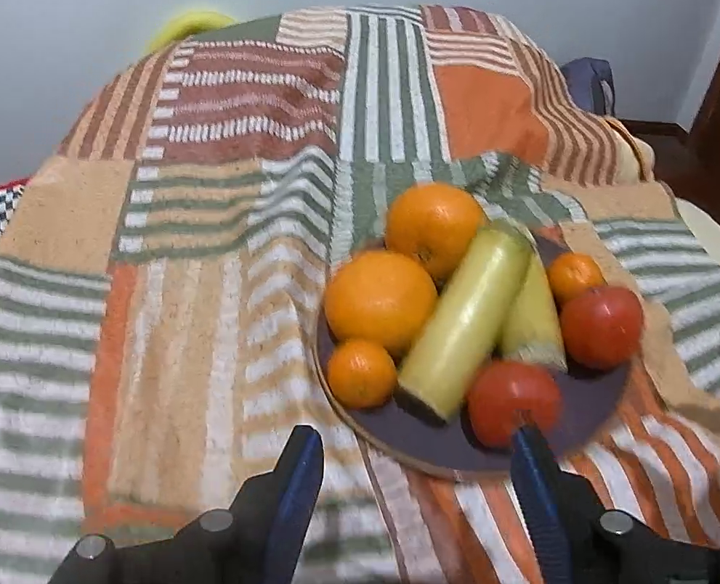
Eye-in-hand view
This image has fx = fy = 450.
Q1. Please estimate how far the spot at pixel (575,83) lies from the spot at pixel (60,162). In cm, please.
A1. 144.9 cm

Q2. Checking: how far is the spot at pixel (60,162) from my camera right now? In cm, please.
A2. 33.6 cm

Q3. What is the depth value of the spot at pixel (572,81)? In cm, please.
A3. 124.8 cm

